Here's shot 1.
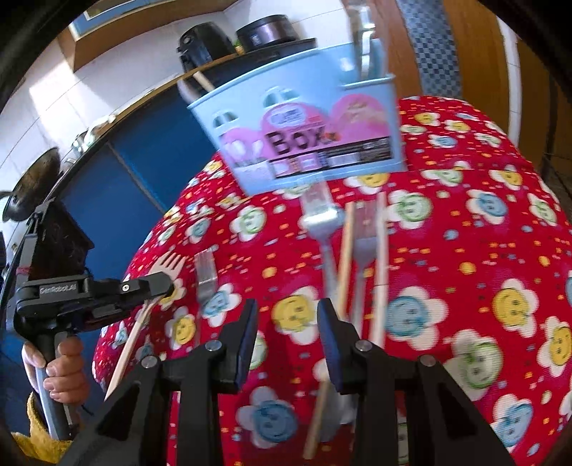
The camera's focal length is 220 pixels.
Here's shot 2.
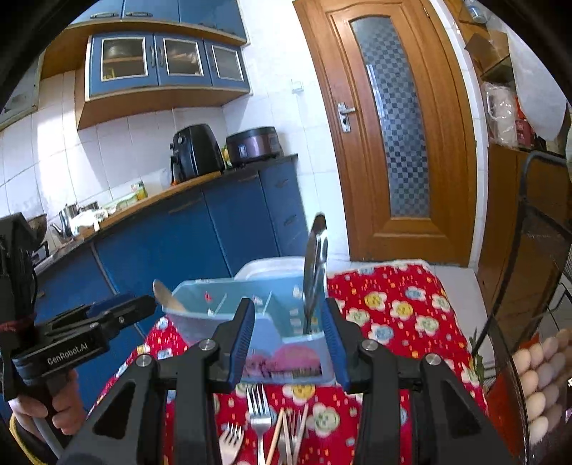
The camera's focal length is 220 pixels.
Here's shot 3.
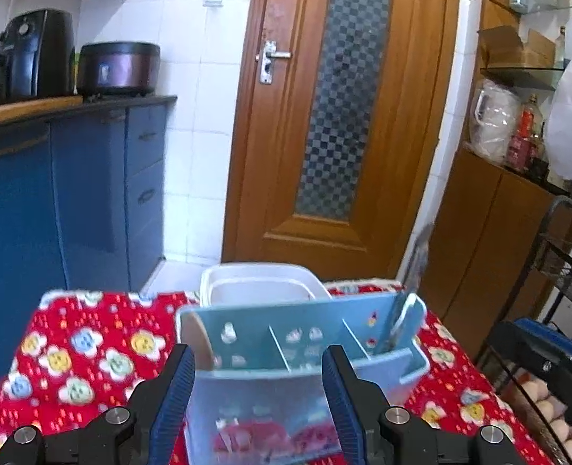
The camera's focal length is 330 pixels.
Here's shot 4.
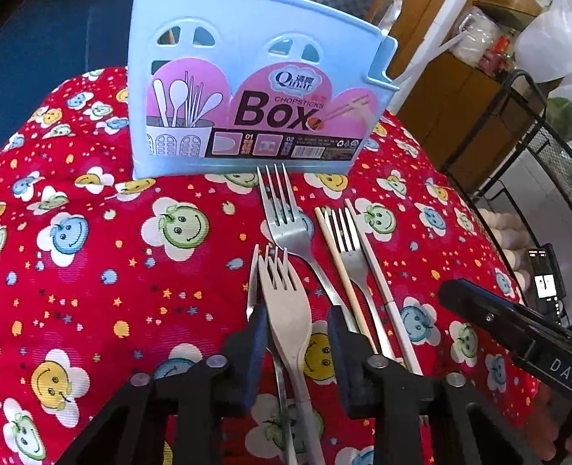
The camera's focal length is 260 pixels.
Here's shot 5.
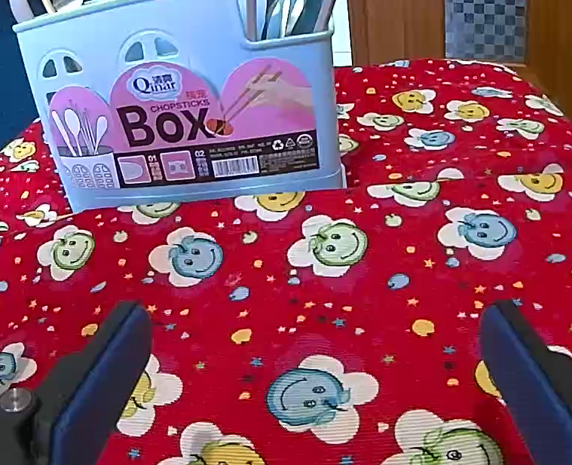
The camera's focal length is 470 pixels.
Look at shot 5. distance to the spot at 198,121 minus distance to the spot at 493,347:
0.141 m
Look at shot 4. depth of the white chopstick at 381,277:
0.161 m
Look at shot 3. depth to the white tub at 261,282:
0.374 m
